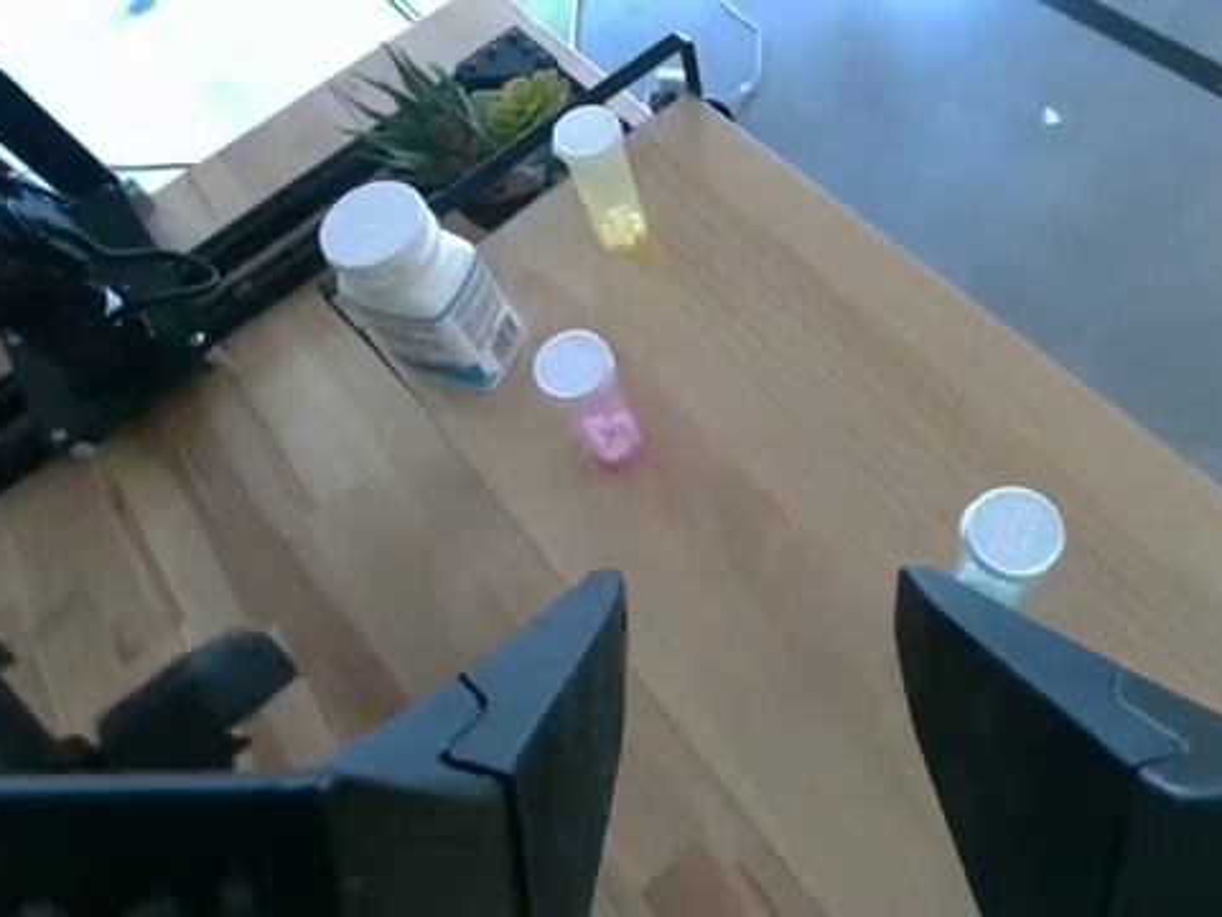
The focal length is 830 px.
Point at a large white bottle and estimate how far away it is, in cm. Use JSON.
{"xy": [421, 296], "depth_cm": 29.6}
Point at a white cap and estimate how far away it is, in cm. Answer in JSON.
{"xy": [1011, 531], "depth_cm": 22.9}
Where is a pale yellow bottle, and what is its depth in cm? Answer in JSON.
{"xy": [591, 154], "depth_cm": 32.2}
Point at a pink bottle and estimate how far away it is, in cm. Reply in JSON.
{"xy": [574, 365], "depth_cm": 27.5}
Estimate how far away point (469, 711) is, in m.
0.067
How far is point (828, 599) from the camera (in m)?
0.291
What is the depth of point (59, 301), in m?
0.514
